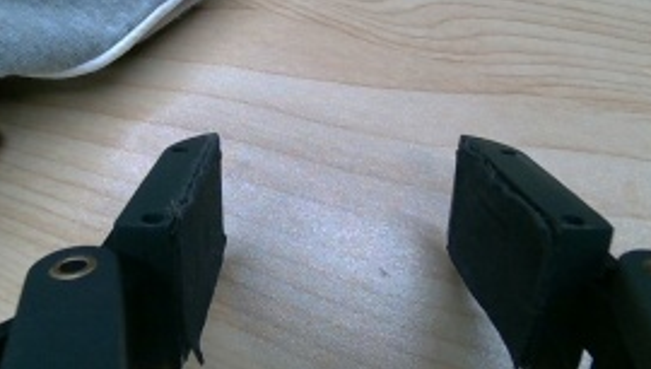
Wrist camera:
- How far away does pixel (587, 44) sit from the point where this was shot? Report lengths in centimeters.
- 14.5 cm
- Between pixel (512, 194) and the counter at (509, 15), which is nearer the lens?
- pixel (512, 194)
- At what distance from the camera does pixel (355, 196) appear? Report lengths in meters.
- 0.120 m
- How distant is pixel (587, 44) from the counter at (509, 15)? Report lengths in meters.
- 0.022 m
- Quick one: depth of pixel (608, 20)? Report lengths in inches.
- 5.9 in
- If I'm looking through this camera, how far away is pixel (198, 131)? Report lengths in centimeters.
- 12.8 cm
